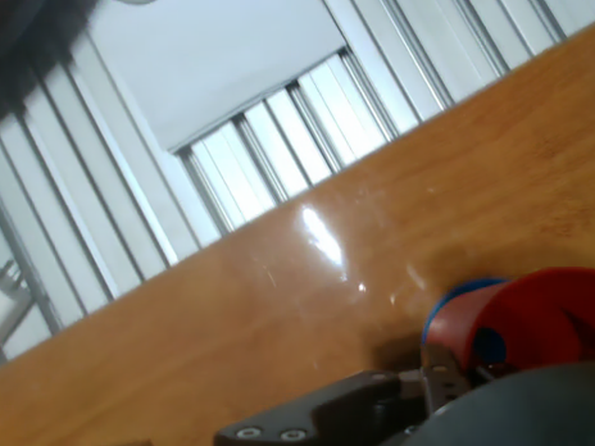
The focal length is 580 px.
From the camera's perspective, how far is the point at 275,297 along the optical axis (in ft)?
1.334

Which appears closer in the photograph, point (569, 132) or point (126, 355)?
point (569, 132)

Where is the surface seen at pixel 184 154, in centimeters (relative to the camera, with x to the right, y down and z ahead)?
(-8.1, -4.9, 42.6)

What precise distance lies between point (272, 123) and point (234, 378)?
181 mm

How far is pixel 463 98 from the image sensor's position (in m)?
0.401

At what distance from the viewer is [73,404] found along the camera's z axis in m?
0.419

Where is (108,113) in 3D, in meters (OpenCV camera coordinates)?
(-0.136, -0.079, 0.436)

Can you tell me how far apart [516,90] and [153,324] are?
302 mm

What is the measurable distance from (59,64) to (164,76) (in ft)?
0.263

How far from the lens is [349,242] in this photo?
1.321 ft

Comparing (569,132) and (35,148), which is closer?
(569,132)

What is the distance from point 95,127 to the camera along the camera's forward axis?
0.437m

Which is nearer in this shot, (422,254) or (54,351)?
(422,254)

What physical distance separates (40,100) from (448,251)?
12.35 inches

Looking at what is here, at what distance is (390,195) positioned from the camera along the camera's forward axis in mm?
401

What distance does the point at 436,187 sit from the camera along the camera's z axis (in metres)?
0.397

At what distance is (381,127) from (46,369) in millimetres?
289

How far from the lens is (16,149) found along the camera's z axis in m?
0.443

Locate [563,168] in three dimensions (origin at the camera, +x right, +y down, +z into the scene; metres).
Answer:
(0.183, -0.038, 0.386)

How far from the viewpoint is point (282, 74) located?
417mm

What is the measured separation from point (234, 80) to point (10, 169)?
17.5cm
